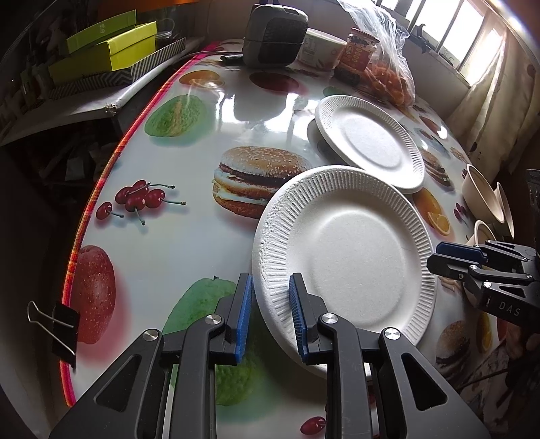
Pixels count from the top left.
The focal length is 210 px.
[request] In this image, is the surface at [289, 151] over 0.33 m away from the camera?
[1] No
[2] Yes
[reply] [1] No
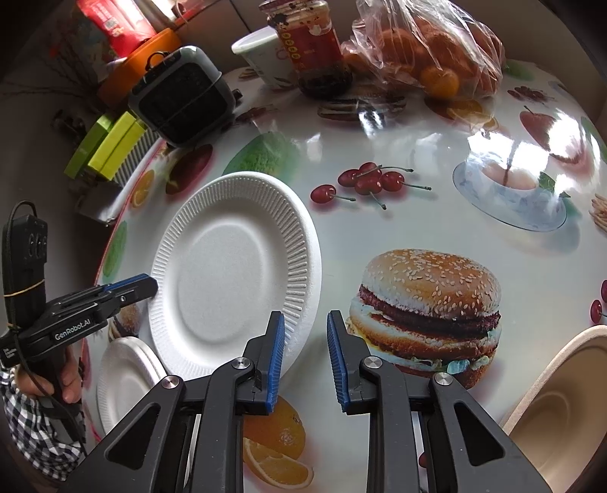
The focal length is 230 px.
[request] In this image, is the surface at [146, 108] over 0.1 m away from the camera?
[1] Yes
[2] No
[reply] [1] Yes
